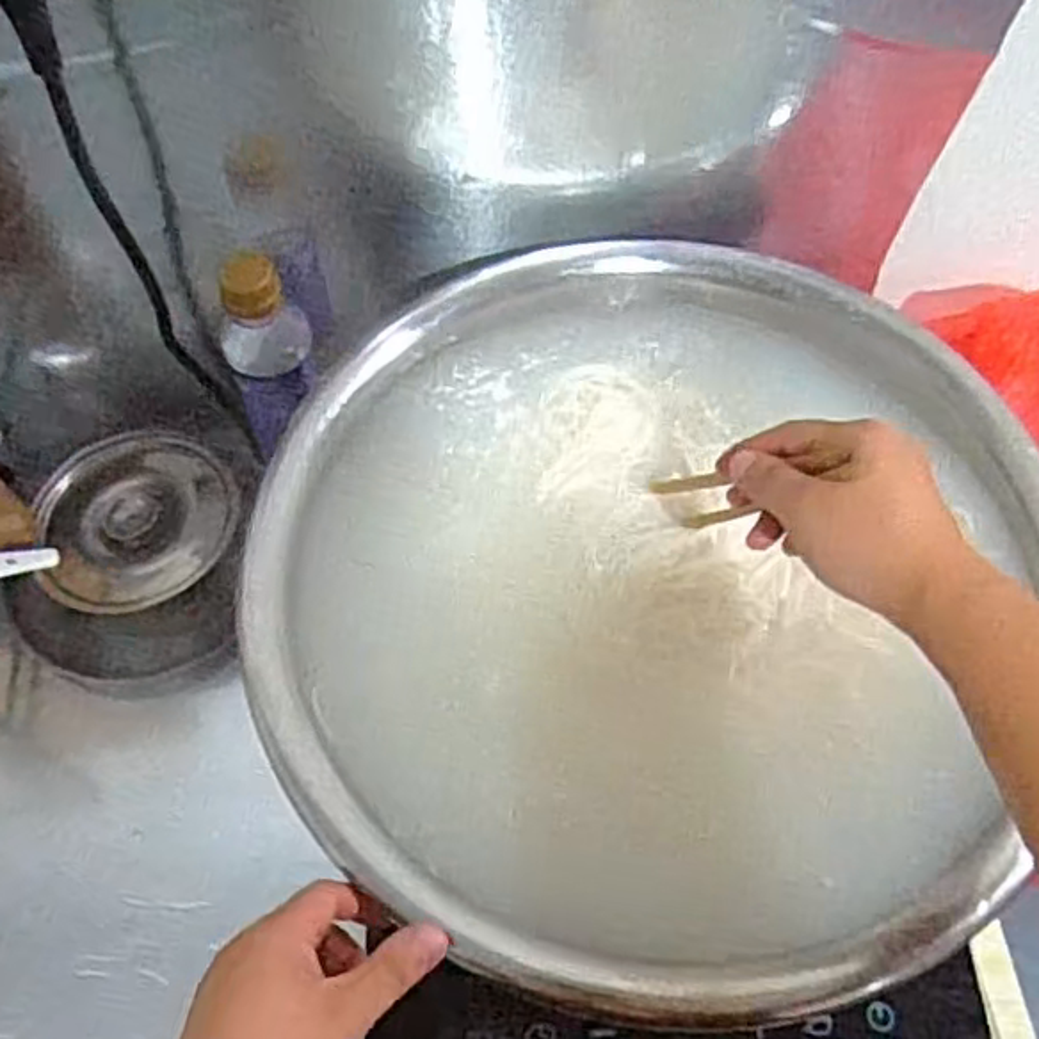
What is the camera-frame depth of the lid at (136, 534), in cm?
67.8
